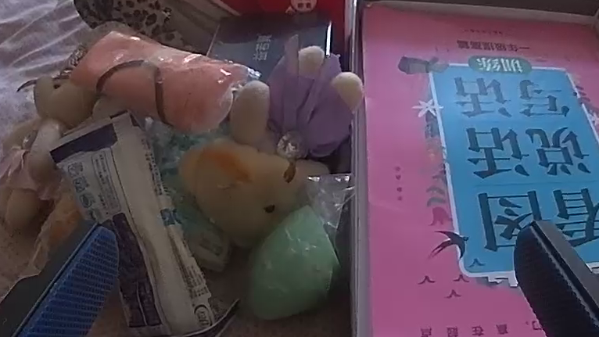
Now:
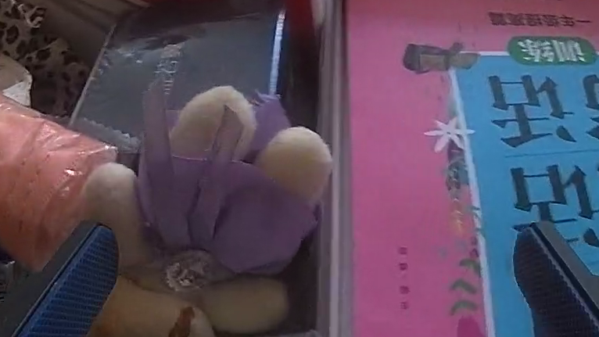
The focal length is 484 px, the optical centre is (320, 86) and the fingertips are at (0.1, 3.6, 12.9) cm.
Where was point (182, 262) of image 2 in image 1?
[287, 139]
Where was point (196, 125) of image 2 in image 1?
[307, 60]
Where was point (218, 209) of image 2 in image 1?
[313, 107]
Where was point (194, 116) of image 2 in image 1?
[305, 56]
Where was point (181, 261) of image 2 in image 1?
[286, 138]
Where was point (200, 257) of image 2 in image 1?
[297, 136]
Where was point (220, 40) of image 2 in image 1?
[293, 35]
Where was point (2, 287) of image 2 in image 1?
[158, 156]
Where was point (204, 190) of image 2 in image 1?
[310, 95]
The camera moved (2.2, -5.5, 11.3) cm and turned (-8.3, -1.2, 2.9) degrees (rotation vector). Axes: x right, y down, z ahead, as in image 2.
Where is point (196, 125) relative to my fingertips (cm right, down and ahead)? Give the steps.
In image 1: (307, 60)
Lens distortion: small
Corrected for the turn = (307, 60) rotated by (8.3, 1.2, -2.9) degrees = (314, -11)
Parallax in y = -11 - 125 = -136 px
Pixels from centre = -11 - 86 = -97 px
Depth = (focal length * move down - pixels from centre * move ahead) / parallax = (484 * (-5.5) - (-97) * 11.3) / (-136) = (-2662 - (-1096.1)) / (-136) = -1565.9 / (-136) = 11.5 cm
Right of the camera = (x - centre x) * depth / focal length = (196 - 320) * 11.5 / 484 = -2.9 cm
Down from the camera = (y - centre y) * depth / focal length = (125 - 86) * 11.5 / 484 = 0.9 cm
Offset = (right, down, depth) - fingertips = (-2.9, 0.9, 11.5) - (0.1, 3.6, 12.9) = (-3.0, -2.7, -1.4) cm
Is that point where the fingertips would close? no
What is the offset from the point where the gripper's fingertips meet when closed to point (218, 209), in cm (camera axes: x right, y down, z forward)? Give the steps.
In image 1: (313, 107)
Lens distortion: small
Corrected for the turn = (313, 107) rotated by (8.3, 1.2, -2.9) degrees = (322, 37)
Parallax in y = 37 - 209 = -172 px
Pixels from centre = 37 - 86 = -49 px
Depth = (focal length * move down - pixels from centre * move ahead) / parallax = (484 * (-5.5) - (-49) * 11.3) / (-172) = (-2662 - (-553.7)) / (-172) = -2108.3 / (-172) = 12.3 cm
Right of the camera = (x - centre x) * depth / focal length = (218 - 320) * 12.3 / 484 = -2.6 cm
Down from the camera = (y - centre y) * depth / focal length = (209 - 86) * 12.3 / 484 = 3.1 cm
Offset = (right, down, depth) - fingertips = (-2.6, 3.1, 12.3) - (0.1, 3.6, 12.9) = (-2.7, -0.5, -0.6) cm
Is that point where the fingertips would close? maybe
